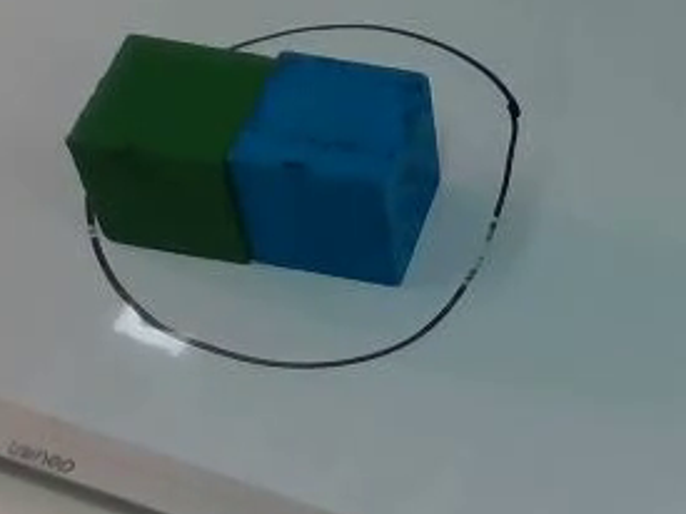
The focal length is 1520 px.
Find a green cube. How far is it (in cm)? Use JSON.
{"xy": [160, 123], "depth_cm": 46.9}
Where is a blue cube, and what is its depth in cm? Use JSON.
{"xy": [333, 155], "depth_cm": 45.8}
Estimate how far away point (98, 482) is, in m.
0.446
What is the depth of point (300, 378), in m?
0.470
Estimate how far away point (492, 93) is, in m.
0.552
